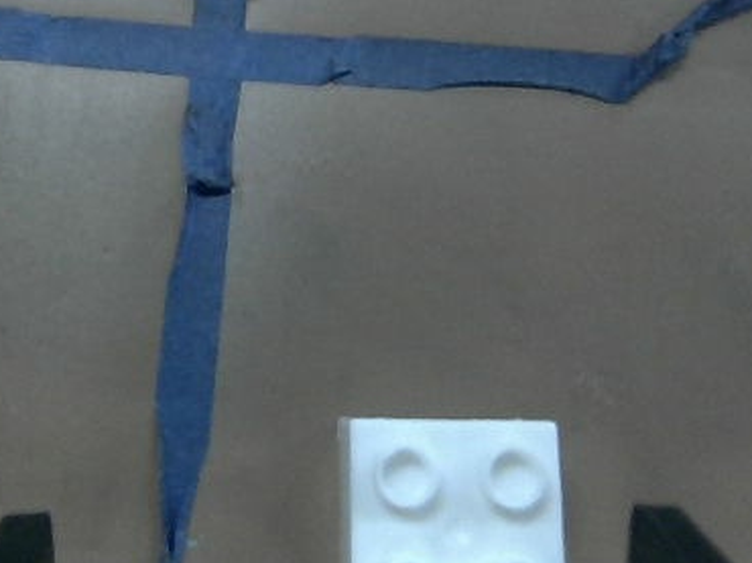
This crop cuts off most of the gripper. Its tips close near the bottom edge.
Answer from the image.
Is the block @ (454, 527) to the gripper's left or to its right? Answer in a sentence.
To grasp the block @ (454, 527), the jaws have to slide right.
